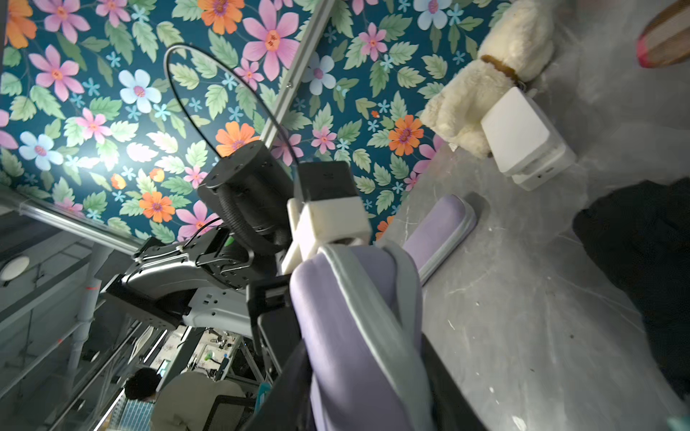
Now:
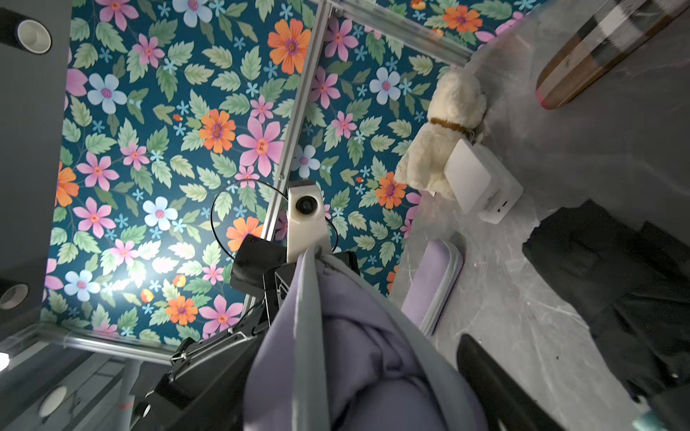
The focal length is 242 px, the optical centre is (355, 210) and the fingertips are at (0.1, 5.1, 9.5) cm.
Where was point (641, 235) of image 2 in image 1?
out of view
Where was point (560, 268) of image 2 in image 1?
[627, 245]
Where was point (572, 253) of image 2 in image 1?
[653, 231]
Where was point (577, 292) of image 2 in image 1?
[643, 274]
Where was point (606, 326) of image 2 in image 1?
[676, 318]
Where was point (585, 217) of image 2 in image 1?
[675, 196]
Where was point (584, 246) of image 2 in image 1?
[672, 226]
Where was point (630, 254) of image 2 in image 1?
out of view
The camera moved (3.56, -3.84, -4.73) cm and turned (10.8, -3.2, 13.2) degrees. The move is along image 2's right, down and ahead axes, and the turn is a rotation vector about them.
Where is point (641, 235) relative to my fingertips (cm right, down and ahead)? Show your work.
In image 1: out of view, so can't triangulate
Estimated depth ~ 17.8 cm
Right of the camera = (x - centre x) * depth / focal length = (641 - 355) * 17.8 / 242 = 21.0 cm
Down from the camera = (y - centre y) * depth / focal length = (235 - 210) * 17.8 / 242 = 1.8 cm
Offset = (right, down, depth) - fingertips = (21.0, 1.8, 17.8) - (0.1, 5.1, 9.5) = (20.9, -3.3, 8.3) cm
Between the fingers? no
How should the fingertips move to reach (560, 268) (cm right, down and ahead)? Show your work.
In image 1: (627, 245)
Lens distortion: small
Without the rotation = (627, 245) rotated by (-10.8, 3.2, -13.2) degrees = (673, 225)
Parallax in x = 673 - 560 = 113 px
Pixels from centre = 673 - 355 = 318 px
Depth = (focal length * move right - pixels from centre * move ahead) / parallax = (242 * 3.56 - 318 * (-4.73)) / 113 = (861.52 - (-1504.14)) / 113 = 2365.66 / 113 = 20.9 cm
Right of the camera ~ 17.7 cm
Down from the camera ~ 4.8 cm
Offset = (right, down, depth) - fingertips = (17.7, 4.8, 20.9) - (0.1, 5.1, 9.5) = (17.6, -0.3, 11.4) cm
Between the fingers? no
